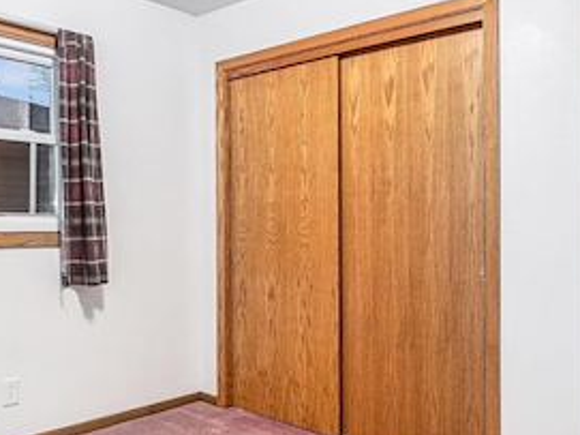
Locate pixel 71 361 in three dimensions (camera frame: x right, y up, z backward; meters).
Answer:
(-1.12, -0.73, -2.97)

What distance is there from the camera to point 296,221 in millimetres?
3323

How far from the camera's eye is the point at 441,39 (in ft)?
9.27

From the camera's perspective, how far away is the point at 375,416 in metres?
3.03

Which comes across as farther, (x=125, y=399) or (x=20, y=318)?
(x=125, y=399)

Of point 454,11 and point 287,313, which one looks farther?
point 287,313

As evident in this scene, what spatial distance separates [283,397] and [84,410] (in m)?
1.08

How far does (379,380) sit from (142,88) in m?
2.00

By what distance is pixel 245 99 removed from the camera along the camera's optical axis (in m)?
3.57

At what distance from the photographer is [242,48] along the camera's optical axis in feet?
11.5

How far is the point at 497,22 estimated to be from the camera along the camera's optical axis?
2.60m

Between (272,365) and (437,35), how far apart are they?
1.88 m

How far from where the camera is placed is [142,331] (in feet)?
11.0

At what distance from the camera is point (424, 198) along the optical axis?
113 inches

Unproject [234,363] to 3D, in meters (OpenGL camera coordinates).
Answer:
(-0.35, -0.87, -3.62)

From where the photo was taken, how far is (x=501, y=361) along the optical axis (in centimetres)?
258

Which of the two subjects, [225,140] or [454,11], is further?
[225,140]

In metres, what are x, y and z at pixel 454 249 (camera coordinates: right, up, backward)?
(0.68, -0.14, -2.79)

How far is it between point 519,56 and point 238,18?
1.63 meters

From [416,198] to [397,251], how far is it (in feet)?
0.87

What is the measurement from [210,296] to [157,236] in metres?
0.52
